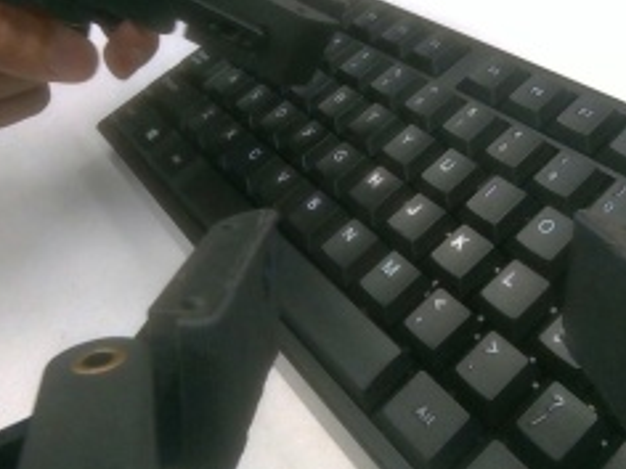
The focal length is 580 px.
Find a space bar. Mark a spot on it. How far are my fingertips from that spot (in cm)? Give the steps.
Where the fingertips would meet: at (416, 245), depth: about 11.2 cm
Space bar: at (362, 356), depth: about 15.1 cm
Forward = object depth - fingertip depth = 15.1 - 11.2 = 3.9 cm
Right of the fingertips: about -1.1 cm
Down from the fingertips: about 3.1 cm
Distance = sqrt(forward^2 + right^2 + down^2) = sqrt(3.9^2 + (-1.1)^2 + 3.1^2) = 5.1 cm
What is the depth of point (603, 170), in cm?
16.7
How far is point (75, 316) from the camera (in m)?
0.211
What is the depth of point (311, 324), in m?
0.162
